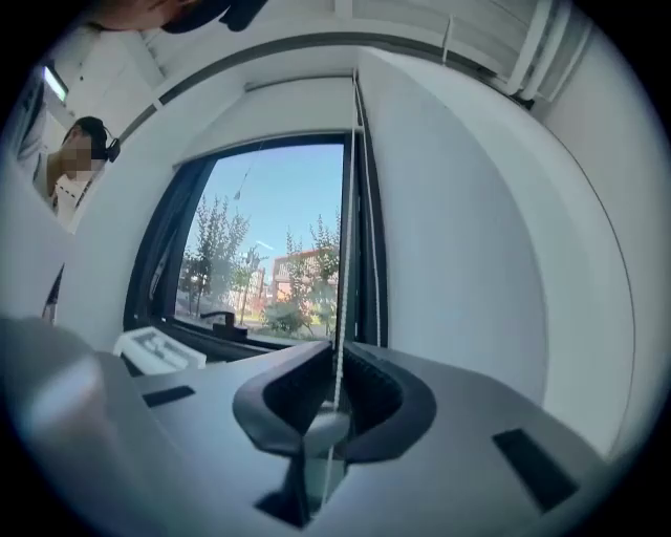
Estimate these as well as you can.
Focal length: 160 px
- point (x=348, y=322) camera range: 27.8 cm.
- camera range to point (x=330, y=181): 46.7 cm.
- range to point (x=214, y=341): 28.3 cm.
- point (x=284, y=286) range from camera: 40.2 cm.
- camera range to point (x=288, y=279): 40.6 cm.
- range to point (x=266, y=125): 41.2 cm.
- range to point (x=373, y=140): 36.3 cm.
